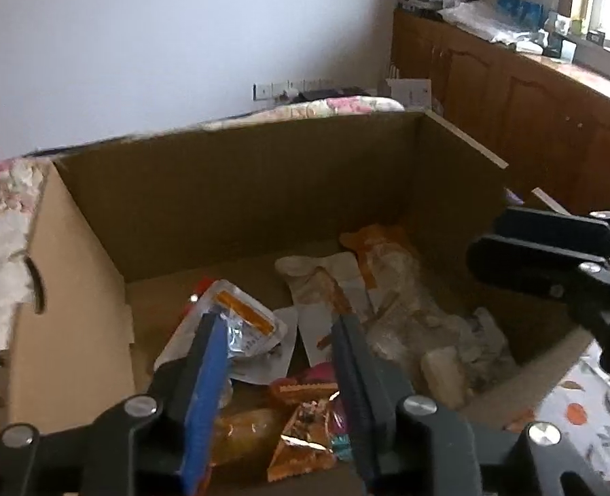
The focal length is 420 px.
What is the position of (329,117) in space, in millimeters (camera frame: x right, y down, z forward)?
(20, -99, 308)

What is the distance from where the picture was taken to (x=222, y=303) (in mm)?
287

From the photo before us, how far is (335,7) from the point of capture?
177.1 cm

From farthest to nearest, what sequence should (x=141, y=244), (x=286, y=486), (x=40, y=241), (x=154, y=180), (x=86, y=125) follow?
(x=86, y=125), (x=141, y=244), (x=154, y=180), (x=40, y=241), (x=286, y=486)

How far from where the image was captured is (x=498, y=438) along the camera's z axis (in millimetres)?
72

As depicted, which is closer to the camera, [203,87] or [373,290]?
[373,290]

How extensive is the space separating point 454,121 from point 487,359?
171.3cm

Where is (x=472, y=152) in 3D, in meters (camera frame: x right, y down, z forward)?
(0.128, -0.071, 0.295)

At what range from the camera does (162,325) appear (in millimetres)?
298

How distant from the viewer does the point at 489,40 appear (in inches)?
55.39

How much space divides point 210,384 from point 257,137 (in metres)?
0.23

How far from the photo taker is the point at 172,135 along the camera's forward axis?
27.0 cm

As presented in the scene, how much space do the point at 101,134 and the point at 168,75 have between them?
42.3cm

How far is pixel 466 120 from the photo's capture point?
169.1 cm

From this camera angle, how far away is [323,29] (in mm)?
1824

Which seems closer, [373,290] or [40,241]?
[40,241]

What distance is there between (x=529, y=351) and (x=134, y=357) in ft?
0.92

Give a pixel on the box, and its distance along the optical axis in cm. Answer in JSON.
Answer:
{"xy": [255, 191], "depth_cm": 32.2}
